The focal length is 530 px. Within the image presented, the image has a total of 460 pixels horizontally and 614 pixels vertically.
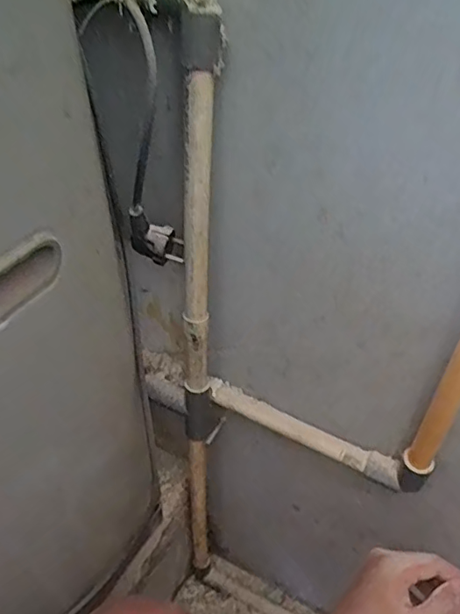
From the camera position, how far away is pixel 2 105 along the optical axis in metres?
0.24

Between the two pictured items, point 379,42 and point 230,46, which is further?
point 230,46

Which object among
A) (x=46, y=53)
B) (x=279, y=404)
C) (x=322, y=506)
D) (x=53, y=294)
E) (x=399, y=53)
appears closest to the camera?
(x=46, y=53)

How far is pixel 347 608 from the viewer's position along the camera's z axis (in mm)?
429

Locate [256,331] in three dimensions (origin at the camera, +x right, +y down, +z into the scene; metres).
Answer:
(0.028, 0.026, 0.562)

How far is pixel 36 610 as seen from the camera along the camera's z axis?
0.47 m

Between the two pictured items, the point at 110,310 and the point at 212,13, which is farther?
the point at 110,310

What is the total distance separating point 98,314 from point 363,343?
0.771ft

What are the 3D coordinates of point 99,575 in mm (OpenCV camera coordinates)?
(-135, 277, 543)

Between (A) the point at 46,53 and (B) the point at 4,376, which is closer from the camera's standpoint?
(A) the point at 46,53

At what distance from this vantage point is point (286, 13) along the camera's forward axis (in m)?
0.36

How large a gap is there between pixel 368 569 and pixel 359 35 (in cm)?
40.9

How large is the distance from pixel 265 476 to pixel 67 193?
48.9 centimetres

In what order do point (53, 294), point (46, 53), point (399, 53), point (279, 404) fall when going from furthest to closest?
point (279, 404)
point (53, 294)
point (399, 53)
point (46, 53)

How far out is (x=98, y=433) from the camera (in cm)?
49.5

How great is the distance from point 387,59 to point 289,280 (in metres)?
0.20

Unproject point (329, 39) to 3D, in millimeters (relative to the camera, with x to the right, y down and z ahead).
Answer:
(65, -176, 355)

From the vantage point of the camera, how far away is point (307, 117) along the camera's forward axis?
393mm

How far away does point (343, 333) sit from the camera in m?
0.49

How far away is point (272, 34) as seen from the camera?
14.63 inches

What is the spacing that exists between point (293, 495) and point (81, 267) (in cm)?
46.0

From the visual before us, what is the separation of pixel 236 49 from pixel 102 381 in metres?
0.29

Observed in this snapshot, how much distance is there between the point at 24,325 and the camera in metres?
0.36
